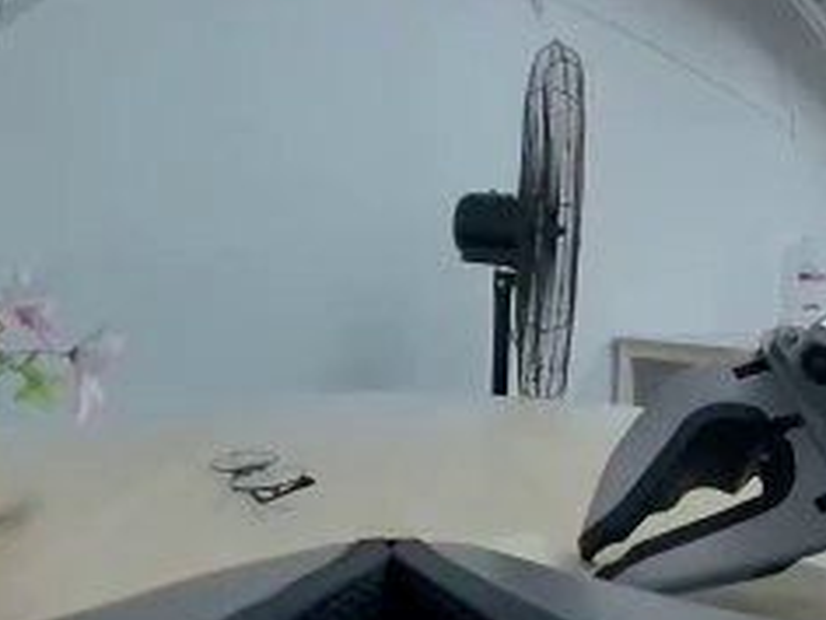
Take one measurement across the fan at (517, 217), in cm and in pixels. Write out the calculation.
Actual size ≈ 24.6 cm
Edges: (457, 213), (579, 223)
Size in the image = √((579 − 457)² + (223 − 213)²) = 122 px
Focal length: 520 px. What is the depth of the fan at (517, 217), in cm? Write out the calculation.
Depth = focal length × actual size ÷ size in the image = 520 × 24.6 ÷ 122 = 104.9 cm
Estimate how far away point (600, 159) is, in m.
2.005
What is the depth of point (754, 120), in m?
2.566
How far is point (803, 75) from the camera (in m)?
2.916
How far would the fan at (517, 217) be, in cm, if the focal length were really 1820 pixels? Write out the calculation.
Depth = focal length × actual size ÷ size in the image = 1820 × 24.6 ÷ 122 = 367.0 cm
